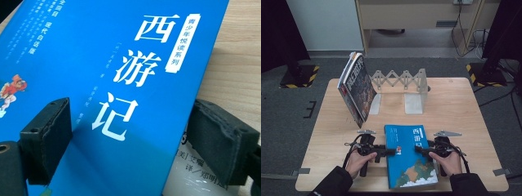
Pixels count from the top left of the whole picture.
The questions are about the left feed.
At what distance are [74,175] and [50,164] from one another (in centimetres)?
1.8

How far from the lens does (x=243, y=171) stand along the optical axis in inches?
2.70

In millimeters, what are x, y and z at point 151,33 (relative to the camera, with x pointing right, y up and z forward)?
(11, 35, 99)

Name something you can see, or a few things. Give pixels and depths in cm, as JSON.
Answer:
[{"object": "blue book", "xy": [105, 61], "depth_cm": 11.5}]

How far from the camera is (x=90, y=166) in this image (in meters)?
0.08

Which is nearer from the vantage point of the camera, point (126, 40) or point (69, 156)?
point (69, 156)

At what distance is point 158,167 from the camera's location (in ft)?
0.23

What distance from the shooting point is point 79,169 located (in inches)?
3.04

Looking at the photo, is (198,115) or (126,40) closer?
(198,115)

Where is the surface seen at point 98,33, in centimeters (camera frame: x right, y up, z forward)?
(-2.4, 4.8, 12.9)

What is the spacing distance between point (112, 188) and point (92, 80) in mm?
65

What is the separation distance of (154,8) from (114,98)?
0.06 m

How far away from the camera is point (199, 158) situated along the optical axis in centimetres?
10.5

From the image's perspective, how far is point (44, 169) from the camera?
0.197ft

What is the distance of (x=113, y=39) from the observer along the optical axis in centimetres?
12.1

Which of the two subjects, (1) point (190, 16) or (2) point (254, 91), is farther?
(2) point (254, 91)

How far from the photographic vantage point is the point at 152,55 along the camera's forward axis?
0.09 metres
